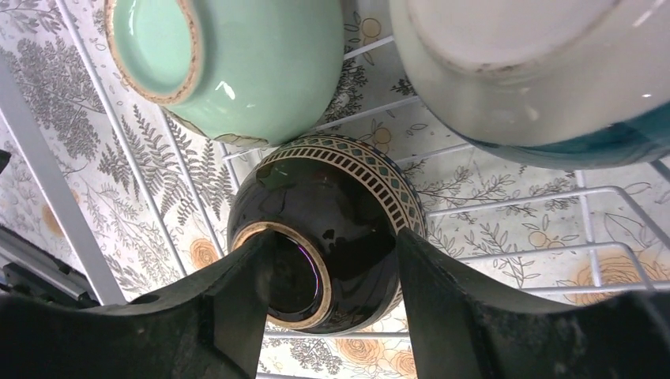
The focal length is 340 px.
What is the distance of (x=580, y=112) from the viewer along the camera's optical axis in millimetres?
72

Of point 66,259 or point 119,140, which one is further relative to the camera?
point 66,259

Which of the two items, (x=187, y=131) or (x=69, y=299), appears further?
(x=69, y=299)

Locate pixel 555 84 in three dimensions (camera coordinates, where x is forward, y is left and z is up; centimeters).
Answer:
(7.1, -4.5, 2.3)

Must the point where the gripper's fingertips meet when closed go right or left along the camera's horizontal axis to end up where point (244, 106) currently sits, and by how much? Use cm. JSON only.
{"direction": "left", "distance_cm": 4.1}

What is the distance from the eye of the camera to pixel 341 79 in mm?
203

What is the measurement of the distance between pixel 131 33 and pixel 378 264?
143 millimetres

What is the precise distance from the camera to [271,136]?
6.83 inches

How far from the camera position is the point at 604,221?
175mm

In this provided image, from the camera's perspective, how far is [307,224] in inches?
5.64

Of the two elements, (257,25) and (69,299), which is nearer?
(257,25)

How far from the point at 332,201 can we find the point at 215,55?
0.075 meters

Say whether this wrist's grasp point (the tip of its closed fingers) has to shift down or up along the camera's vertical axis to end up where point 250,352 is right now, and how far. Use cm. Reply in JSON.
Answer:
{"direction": "down", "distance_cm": 3.1}

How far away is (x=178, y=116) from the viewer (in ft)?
0.525

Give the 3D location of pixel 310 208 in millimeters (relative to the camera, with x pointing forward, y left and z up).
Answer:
(146, 12, -7)

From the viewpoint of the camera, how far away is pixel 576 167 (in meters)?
0.093

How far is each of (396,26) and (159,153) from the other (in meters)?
0.242

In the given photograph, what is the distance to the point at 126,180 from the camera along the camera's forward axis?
30.7cm

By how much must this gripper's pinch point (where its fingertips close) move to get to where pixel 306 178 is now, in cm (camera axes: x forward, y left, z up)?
(0.4, 1.3, 2.5)

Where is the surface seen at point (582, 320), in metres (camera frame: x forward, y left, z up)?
(0.040, -0.029, -0.015)

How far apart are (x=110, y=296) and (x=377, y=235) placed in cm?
13.3

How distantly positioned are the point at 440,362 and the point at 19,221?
519 millimetres

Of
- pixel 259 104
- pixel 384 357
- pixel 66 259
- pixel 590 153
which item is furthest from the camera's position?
pixel 66 259

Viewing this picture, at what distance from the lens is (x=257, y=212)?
15.4 centimetres

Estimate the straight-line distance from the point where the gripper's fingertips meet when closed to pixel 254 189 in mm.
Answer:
46

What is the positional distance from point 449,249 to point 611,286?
0.280ft

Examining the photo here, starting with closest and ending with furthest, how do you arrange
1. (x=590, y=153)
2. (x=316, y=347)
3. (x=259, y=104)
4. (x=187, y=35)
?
(x=590, y=153), (x=187, y=35), (x=259, y=104), (x=316, y=347)
